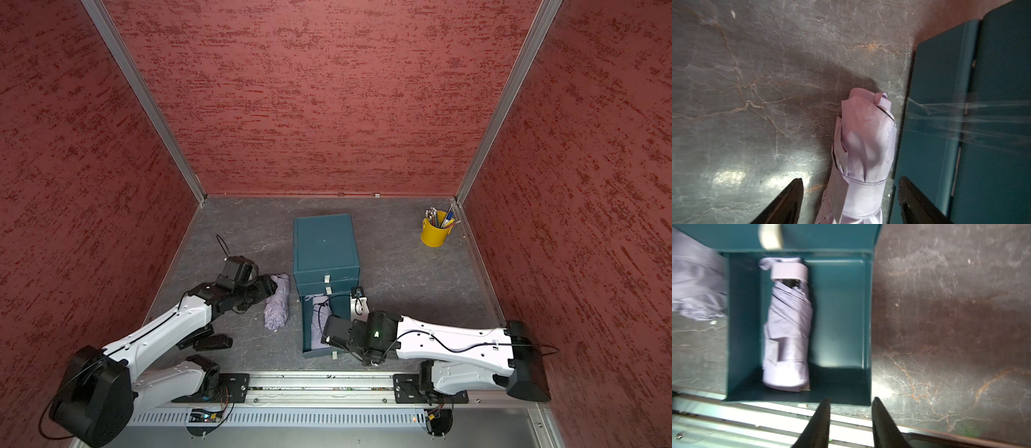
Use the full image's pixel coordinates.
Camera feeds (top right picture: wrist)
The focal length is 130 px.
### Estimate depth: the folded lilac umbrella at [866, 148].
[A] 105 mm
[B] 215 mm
A

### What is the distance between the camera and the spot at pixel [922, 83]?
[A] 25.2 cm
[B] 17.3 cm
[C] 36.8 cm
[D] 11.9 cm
B

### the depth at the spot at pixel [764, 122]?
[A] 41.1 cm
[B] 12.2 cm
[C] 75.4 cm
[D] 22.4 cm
B

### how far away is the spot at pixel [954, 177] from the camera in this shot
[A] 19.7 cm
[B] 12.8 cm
B

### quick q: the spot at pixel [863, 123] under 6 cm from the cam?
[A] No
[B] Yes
A

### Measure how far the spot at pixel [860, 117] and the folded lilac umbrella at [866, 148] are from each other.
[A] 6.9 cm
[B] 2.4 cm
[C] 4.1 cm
B

